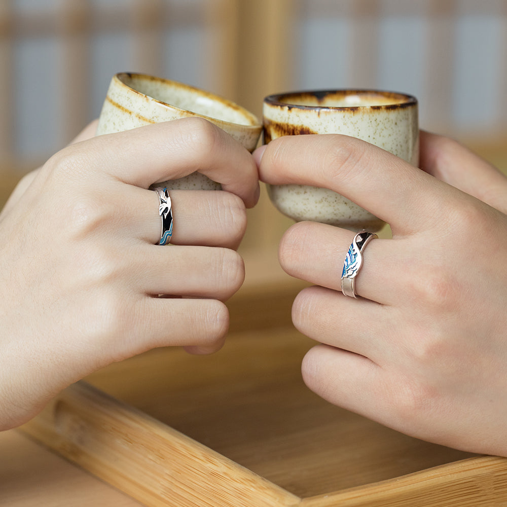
(1) I'm curious how long the speckled ceramic cup at x=173, y=106 is. Use inches. Just the number.
Solution: 2.0
(2) Of the silver ring at x=354, y=262 and the brown glazed rim at x=345, y=93, name the bigger one.
Solution: brown glazed rim
(3) Depth of the speckled ceramic cup at x=173, y=106 from the viewer, in inches? Just the number.
Solution: 13.3
(4) Which lies at the greater depth: the silver ring at x=354, y=262 or the brown glazed rim at x=345, y=93?
Solution: brown glazed rim
